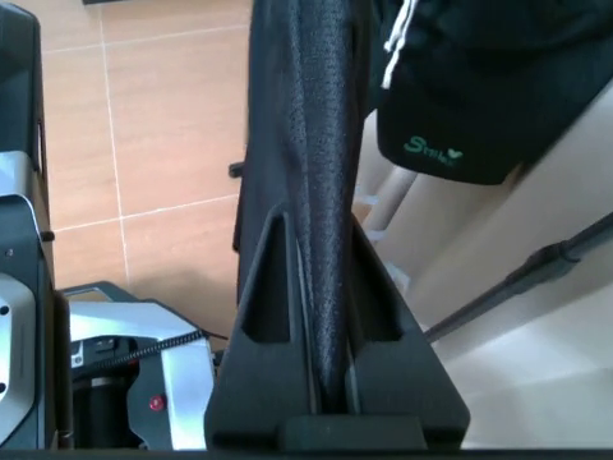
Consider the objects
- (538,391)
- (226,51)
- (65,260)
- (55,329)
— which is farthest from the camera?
(226,51)

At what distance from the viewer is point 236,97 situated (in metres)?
1.51

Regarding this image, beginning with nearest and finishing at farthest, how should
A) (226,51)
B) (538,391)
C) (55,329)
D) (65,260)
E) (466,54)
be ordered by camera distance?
(55,329) → (466,54) → (538,391) → (65,260) → (226,51)

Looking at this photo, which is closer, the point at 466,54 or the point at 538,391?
the point at 466,54

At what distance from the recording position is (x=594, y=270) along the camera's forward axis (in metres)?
0.60

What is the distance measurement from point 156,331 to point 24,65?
65.3 centimetres

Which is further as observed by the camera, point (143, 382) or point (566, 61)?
point (143, 382)

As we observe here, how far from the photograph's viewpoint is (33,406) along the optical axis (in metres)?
0.31

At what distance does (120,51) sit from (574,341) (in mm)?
1666

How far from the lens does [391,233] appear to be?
1.29 metres

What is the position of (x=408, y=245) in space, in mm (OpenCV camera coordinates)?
(286, 46, 1198)

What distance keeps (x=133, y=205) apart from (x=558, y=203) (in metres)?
1.11

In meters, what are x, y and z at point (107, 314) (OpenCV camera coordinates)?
(-0.444, 0.190, 0.886)

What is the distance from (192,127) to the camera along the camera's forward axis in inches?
55.94

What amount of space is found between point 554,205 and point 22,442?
70.9cm

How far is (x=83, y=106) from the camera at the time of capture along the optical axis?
1.39 meters

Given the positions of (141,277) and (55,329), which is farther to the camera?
(141,277)

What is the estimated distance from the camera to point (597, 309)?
62.2 centimetres

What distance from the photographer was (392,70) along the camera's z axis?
2.021ft

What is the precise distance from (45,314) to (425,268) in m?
0.96

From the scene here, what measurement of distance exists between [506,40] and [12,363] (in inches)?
24.11

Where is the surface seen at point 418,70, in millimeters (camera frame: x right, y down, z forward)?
(157, -226, 594)

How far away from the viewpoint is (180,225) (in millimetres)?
1256
